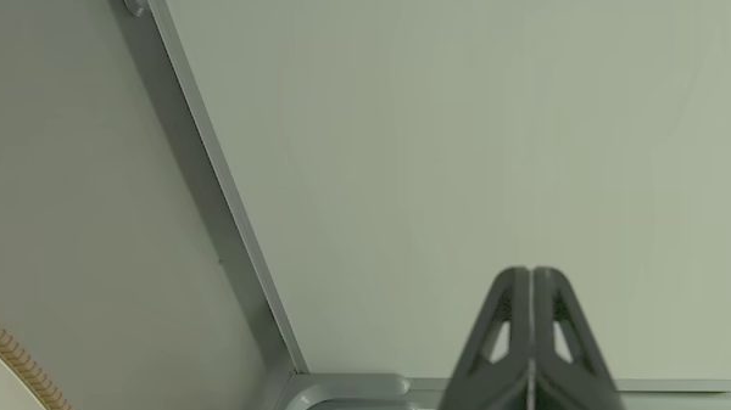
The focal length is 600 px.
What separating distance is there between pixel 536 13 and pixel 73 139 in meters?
0.482

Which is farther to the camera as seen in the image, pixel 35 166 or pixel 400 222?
pixel 400 222

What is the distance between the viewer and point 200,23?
27.54 inches

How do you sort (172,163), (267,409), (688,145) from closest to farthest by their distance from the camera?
(688,145), (172,163), (267,409)

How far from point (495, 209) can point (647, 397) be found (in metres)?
0.385

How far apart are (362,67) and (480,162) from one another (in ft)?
0.541

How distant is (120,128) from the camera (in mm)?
742

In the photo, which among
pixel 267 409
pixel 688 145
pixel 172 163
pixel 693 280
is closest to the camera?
pixel 688 145

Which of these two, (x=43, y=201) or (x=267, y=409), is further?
(x=267, y=409)

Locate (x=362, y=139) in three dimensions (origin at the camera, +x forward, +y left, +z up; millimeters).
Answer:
(714, 0, 76)

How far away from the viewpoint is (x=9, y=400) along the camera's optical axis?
0.452m

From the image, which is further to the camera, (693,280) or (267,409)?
(267,409)

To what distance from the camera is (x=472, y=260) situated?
0.758 meters

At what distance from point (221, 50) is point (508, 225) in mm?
375

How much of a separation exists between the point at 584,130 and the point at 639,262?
19.3cm

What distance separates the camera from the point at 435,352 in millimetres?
858

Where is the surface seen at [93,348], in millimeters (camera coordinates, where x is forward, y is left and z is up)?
(685, 277, -151)

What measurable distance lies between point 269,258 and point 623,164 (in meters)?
0.478

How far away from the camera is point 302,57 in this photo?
0.684m

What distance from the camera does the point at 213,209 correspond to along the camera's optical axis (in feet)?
2.923

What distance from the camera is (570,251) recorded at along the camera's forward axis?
0.709 meters

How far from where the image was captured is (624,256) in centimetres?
69.0

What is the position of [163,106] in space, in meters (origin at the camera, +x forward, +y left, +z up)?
(0.809, 0.237, 0.118)
